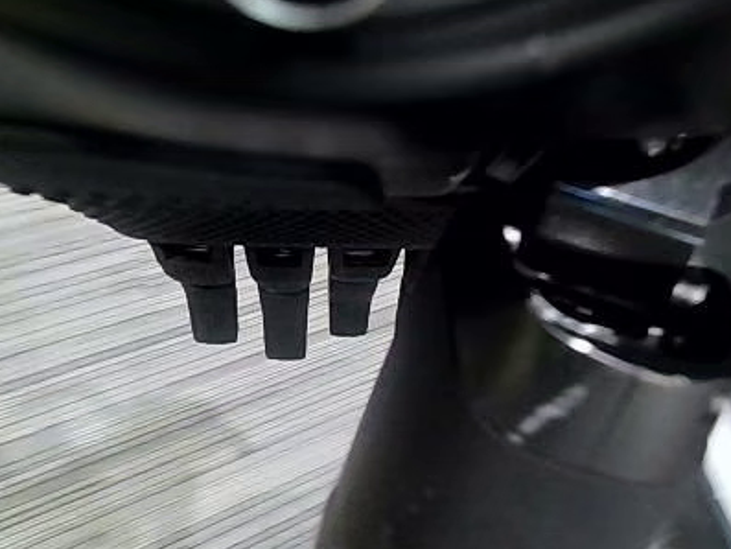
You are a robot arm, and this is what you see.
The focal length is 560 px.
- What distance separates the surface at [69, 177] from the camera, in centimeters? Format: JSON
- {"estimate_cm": 6.6}
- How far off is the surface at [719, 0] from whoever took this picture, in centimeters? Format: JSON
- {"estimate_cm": 5.1}
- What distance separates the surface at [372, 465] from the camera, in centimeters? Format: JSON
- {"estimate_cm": 7.7}
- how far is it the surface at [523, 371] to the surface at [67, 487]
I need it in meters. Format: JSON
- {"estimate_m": 0.547}
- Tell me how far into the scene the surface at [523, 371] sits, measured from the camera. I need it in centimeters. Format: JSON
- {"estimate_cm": 6.2}
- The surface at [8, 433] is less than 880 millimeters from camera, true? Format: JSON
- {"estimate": true}
